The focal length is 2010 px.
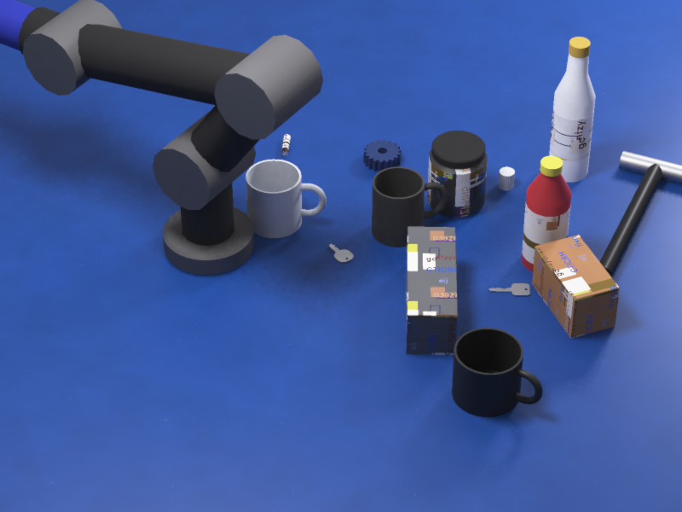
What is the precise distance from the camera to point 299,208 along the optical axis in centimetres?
291.6

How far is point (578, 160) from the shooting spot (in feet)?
9.829

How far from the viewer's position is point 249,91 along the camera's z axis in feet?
8.482

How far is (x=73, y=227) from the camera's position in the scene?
9.634 feet

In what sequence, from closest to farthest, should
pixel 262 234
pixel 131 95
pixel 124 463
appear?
pixel 124 463 → pixel 262 234 → pixel 131 95

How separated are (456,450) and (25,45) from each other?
0.838m

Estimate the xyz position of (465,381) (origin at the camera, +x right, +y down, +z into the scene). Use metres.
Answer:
(0.162, 0.163, 2.612)

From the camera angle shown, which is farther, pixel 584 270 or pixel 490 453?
pixel 584 270

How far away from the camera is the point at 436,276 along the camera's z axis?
8.994ft

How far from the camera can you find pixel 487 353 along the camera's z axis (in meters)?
2.683

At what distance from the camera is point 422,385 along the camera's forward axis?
268.3cm

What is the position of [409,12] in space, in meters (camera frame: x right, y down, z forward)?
(0.115, -0.408, 3.373)

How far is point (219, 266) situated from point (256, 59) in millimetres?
365

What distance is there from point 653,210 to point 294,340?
0.596 meters

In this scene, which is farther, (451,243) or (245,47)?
(245,47)

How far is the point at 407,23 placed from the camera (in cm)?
334.7

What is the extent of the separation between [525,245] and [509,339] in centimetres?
23.6
